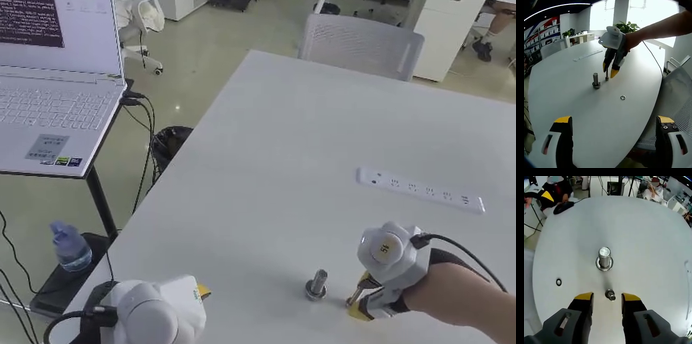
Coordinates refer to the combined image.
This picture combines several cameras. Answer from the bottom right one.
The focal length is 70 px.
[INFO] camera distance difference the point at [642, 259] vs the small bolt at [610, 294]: 4.5 centimetres
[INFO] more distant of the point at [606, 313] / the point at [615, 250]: The point at [615, 250]
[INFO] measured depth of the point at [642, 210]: 26.6 centimetres
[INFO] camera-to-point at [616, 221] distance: 22.1 centimetres
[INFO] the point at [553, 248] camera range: 18.2 centimetres
